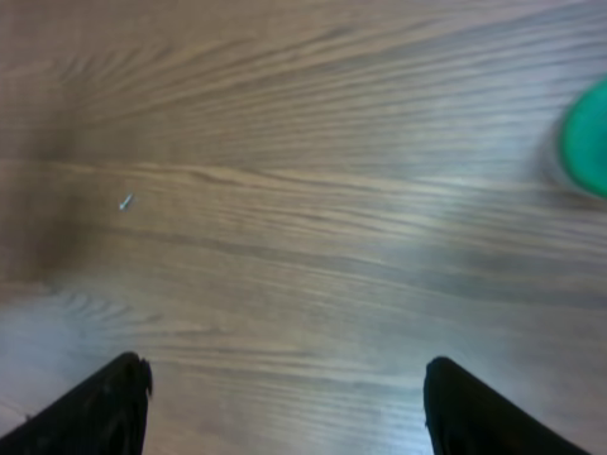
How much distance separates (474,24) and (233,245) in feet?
0.905

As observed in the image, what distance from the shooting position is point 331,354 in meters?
0.371

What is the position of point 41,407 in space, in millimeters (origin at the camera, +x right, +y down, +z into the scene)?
(-366, 251, 561)

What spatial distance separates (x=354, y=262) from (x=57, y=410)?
30.1 centimetres

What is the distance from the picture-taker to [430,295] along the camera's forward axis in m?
0.331

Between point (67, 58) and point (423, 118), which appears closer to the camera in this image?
point (423, 118)

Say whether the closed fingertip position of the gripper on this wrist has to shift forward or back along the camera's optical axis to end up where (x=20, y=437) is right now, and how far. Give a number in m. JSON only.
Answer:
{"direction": "back", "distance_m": 0.036}

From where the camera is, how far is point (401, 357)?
0.345 m

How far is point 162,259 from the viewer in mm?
442

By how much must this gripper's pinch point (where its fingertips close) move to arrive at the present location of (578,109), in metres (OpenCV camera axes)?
(0.142, -0.095, 0.114)

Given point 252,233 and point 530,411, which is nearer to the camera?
point 530,411

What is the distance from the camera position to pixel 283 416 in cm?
39.8

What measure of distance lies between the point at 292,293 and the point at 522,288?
189 mm

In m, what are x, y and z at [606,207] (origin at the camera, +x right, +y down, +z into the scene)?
(0.204, -0.013, 0.278)

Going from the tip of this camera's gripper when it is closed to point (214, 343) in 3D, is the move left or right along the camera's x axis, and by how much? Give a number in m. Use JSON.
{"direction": "left", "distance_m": 0.091}

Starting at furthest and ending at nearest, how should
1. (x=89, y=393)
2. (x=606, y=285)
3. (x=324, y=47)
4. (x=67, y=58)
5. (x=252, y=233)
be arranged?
1. (x=67, y=58)
2. (x=252, y=233)
3. (x=324, y=47)
4. (x=606, y=285)
5. (x=89, y=393)

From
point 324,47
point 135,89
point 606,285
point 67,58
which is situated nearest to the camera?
point 606,285

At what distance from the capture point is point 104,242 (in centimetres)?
47.7

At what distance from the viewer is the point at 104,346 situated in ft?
1.621

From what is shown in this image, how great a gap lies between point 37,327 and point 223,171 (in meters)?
0.371

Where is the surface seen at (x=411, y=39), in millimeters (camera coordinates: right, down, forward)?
(84, -146, 317)

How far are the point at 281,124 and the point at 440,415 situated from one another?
0.317 meters

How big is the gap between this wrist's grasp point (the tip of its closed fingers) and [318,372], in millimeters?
301

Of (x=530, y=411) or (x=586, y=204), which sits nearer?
(x=586, y=204)

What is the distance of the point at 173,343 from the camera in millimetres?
447

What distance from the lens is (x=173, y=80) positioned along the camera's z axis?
0.413 m

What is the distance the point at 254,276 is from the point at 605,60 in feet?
1.043
